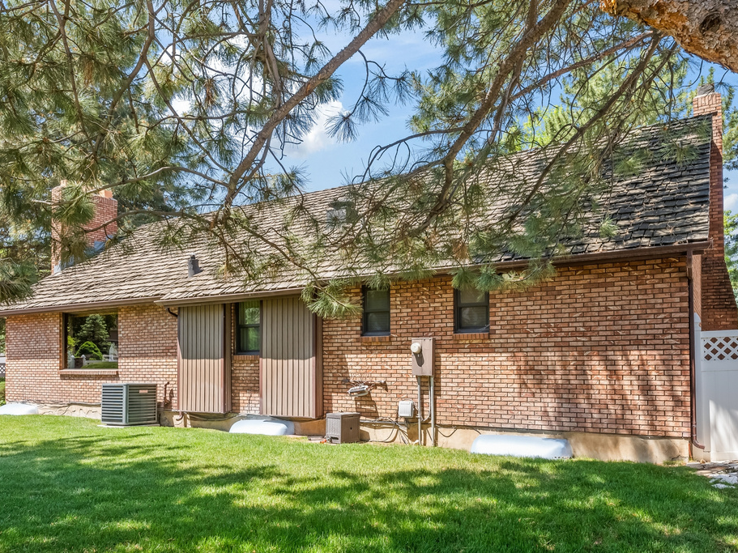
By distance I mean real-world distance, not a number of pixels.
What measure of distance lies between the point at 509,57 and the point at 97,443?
9.49 metres

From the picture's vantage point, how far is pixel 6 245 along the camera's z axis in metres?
6.20

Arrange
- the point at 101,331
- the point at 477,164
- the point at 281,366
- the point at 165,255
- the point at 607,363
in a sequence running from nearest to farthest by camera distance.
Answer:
the point at 477,164 → the point at 607,363 → the point at 281,366 → the point at 165,255 → the point at 101,331

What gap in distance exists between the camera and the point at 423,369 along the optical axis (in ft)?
34.3

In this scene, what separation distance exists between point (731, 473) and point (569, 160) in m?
4.42

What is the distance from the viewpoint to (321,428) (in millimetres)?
11930

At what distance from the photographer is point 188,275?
14.5 metres

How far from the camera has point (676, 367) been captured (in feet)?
28.1

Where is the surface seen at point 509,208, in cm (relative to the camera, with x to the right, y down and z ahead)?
(178, -86, 767)

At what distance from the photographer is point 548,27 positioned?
5.21 metres

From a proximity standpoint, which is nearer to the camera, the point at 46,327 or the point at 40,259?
the point at 40,259

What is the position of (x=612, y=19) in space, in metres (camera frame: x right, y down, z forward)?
(3.16, -3.34, 7.93)

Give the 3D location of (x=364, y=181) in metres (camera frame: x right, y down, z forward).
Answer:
(-0.04, -1.03, 6.58)

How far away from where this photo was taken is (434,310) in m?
10.8

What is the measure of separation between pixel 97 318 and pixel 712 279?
22961 millimetres

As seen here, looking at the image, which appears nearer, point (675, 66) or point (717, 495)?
point (717, 495)

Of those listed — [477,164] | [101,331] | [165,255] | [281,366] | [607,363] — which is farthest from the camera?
[101,331]

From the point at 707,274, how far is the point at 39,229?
12489mm

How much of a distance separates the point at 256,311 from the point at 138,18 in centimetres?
734

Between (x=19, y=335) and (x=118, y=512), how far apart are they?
45.4 feet

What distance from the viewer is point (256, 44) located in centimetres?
582

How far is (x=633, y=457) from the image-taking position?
28.8 ft

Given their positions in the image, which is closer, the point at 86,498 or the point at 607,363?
the point at 86,498
